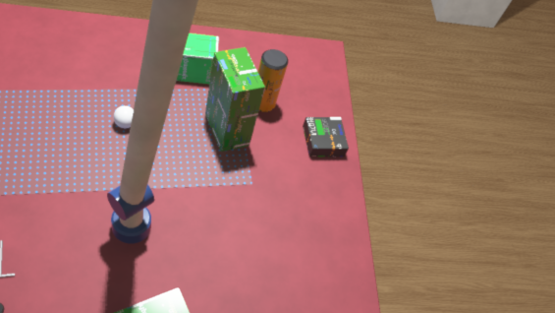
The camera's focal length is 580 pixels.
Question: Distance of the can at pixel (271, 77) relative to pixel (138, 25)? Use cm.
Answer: 36.9 cm.

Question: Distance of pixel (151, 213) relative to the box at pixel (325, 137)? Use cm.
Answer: 37.9 cm.

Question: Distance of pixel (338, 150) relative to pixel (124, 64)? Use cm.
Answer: 48.4 cm.

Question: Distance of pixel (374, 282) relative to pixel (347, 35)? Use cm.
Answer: 187.7 cm.

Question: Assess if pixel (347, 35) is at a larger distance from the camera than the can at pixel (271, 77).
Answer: Yep.

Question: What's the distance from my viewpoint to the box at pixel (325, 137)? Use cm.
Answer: 116.4 cm.

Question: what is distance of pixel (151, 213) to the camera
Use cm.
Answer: 102.2 cm.

